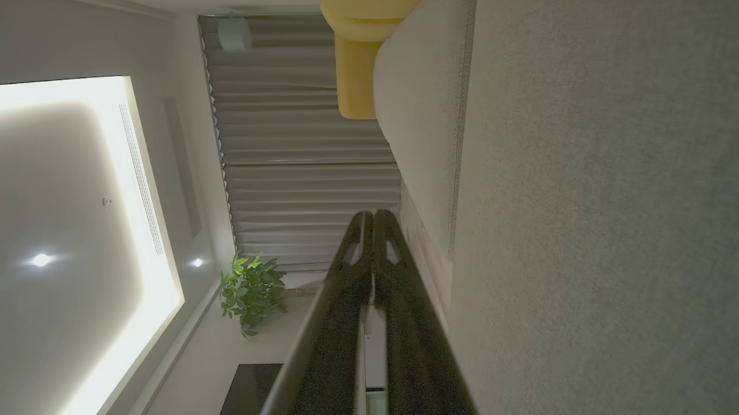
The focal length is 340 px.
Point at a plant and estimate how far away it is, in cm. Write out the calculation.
Location: (251, 289)
Endpoints: (223, 312), (278, 270)
Apparent size = √((278 - 223)² + (312 - 270)²) = 69 px
Physical size ≈ 74.1 cm
Depth = focal length × physical size / apparent size = 340 × 74.1 / 69 = 365.1 cm
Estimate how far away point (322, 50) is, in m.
3.492
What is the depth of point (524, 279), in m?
0.239
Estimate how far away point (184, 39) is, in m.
3.383
